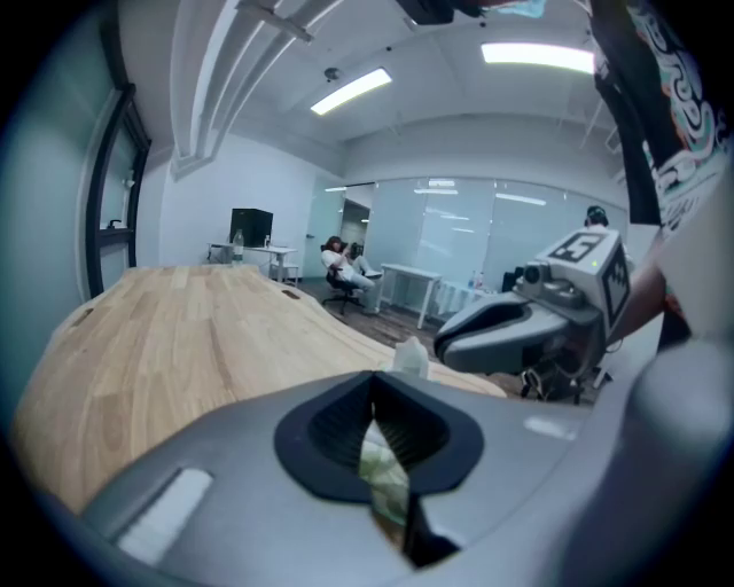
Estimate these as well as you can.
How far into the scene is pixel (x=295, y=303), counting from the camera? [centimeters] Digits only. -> 54.6
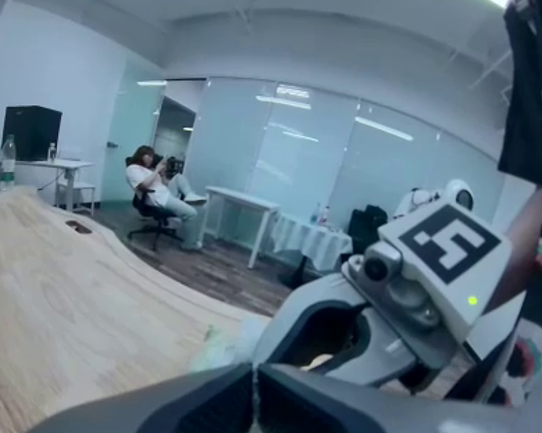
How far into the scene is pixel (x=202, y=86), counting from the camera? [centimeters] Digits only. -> 334.6
